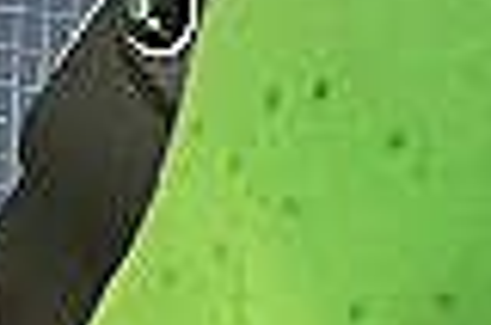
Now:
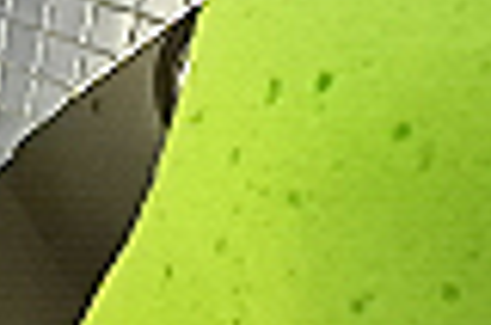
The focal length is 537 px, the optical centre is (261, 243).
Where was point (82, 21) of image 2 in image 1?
hidden
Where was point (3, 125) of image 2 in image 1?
hidden
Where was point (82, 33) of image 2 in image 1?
hidden
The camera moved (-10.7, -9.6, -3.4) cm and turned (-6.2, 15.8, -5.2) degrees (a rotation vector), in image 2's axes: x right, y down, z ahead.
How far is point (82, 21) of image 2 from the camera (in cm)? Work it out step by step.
Match in image 1: hidden, so can't triangulate
Estimated depth ≈ 59.2 cm
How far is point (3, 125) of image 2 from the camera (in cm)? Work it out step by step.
Match in image 1: hidden, so can't triangulate
Estimated depth ≈ 64.5 cm
